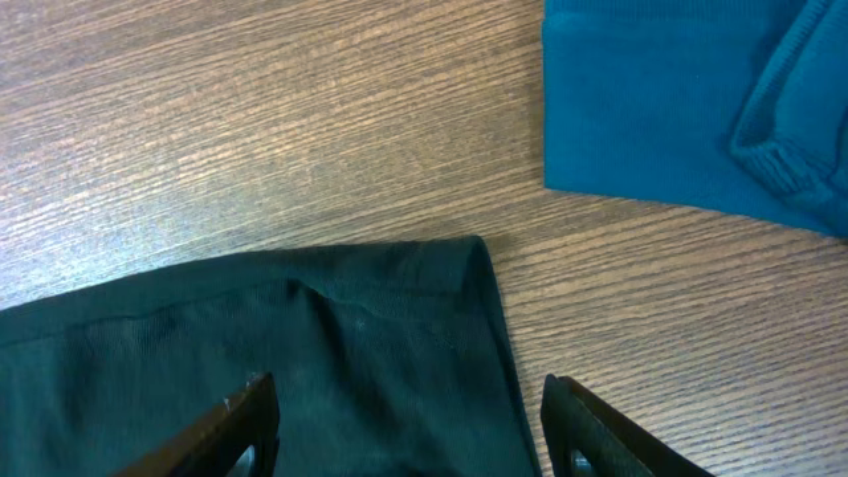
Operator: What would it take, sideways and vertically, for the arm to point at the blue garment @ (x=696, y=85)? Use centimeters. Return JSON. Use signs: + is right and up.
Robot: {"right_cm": 9.1, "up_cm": 5.8}
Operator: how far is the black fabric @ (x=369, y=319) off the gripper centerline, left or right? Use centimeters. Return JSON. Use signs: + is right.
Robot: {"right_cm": -1.8}
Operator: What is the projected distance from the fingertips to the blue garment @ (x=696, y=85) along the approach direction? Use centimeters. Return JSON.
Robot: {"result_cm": 7.8}
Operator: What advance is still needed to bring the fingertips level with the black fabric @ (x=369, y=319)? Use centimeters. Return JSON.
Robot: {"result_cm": 5.5}
